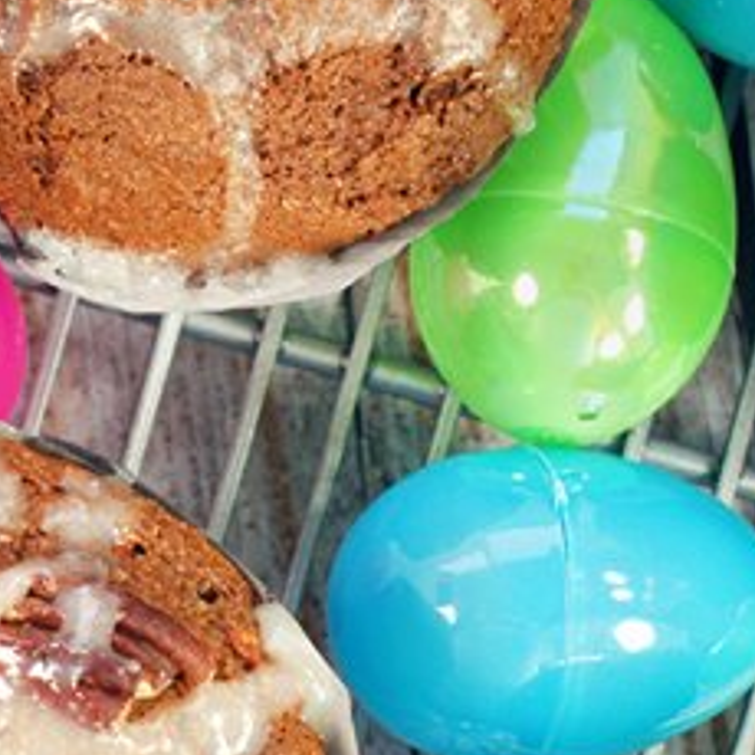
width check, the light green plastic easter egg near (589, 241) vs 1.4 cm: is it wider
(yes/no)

Yes.

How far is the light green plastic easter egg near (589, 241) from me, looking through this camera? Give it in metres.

0.445 m.

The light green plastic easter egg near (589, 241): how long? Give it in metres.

0.056 m.

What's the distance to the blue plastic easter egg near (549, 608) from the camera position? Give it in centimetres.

43.9 cm.

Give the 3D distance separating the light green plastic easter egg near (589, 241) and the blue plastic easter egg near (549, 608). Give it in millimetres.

48 mm.

